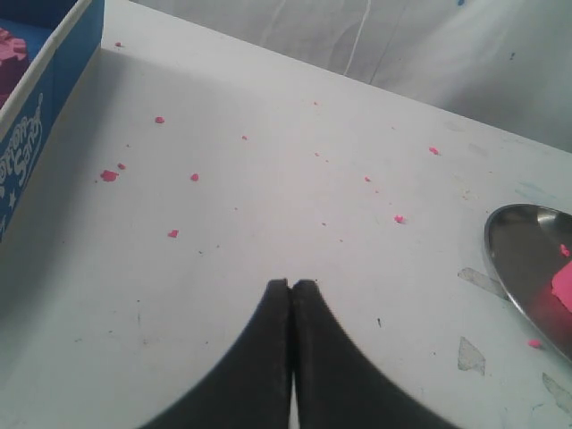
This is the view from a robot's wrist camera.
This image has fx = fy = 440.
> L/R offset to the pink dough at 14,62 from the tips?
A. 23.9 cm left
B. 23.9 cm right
A.
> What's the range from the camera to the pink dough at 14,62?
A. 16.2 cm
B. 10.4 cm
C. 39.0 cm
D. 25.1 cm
C.
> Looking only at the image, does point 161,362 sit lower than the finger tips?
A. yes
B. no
A.
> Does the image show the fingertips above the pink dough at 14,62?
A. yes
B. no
B.
